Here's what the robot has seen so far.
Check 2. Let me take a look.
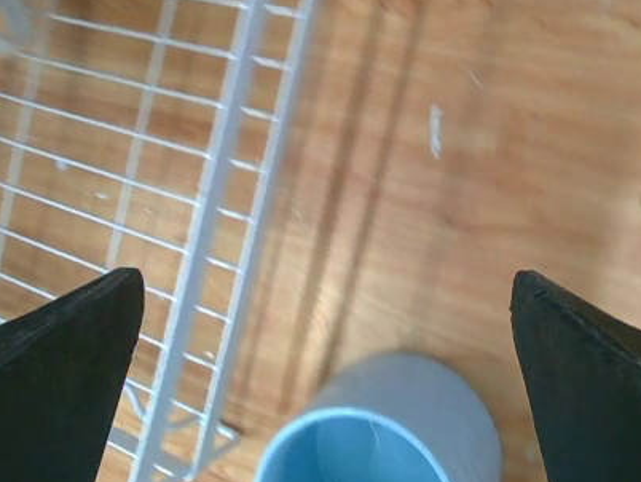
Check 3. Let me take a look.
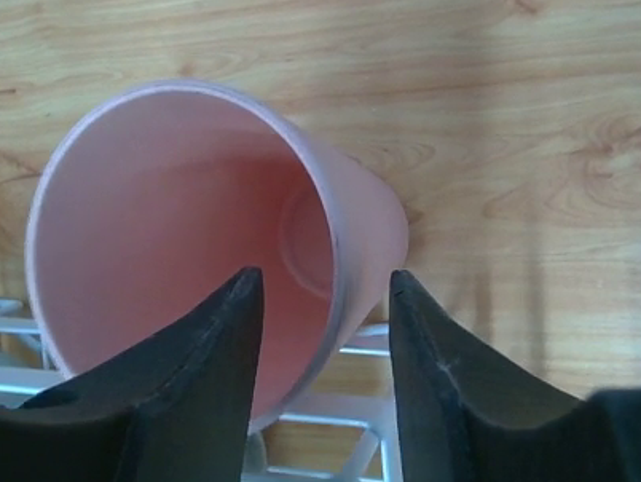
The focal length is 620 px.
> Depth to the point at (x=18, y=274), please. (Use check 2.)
0.434 metres
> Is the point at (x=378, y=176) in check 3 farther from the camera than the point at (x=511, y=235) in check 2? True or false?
false
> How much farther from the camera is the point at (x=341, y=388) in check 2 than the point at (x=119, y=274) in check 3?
0.106 metres
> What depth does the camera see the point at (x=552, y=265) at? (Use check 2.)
0.304 metres
